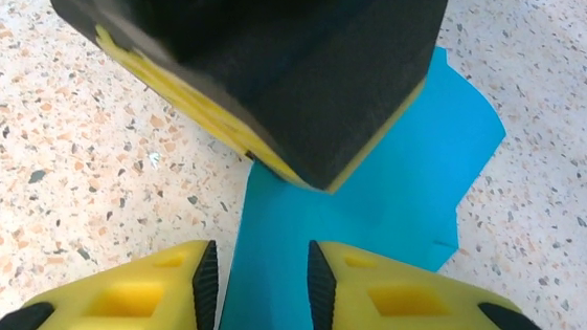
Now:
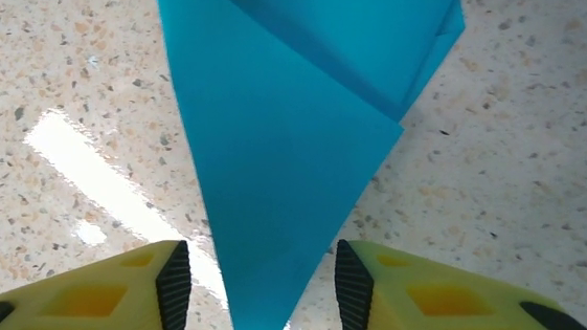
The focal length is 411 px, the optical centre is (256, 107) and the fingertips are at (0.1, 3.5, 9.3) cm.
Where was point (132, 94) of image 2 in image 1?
[182, 210]
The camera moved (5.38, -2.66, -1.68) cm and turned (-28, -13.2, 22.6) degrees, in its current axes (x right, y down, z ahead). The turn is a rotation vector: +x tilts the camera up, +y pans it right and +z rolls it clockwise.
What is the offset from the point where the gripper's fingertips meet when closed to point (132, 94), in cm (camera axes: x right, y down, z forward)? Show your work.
In image 1: (182, 210)
Lens distortion: small
Corrected for the turn = (182, 210) rotated by (28, 13.2, -22.6) degrees = (282, 11)
Parallax in x = 282 - 132 = 150 px
Pixels from centre = 282 - 256 = 26 px
Depth = (focal length · move right - pixels from centre · move ahead) / parallax = (411 · 5.38 - 26 · (-1.68)) / 150 = (2211.18 - (-43.68)) / 150 = 2254.86 / 150 = 15.0 cm
Right of the camera = (x - centre x) · depth / focal length = (132 - 256) · 15.0 / 411 = -4.5 cm
Down from the camera = (y - centre y) · depth / focal length = (94 - 107) · 15.0 / 411 = -0.5 cm
Offset = (right, down, depth) - fingertips = (-4.5, -0.5, 15.0) - (0.1, 3.5, 9.3) = (-4.6, -4.0, 5.7) cm
Between the fingers? no
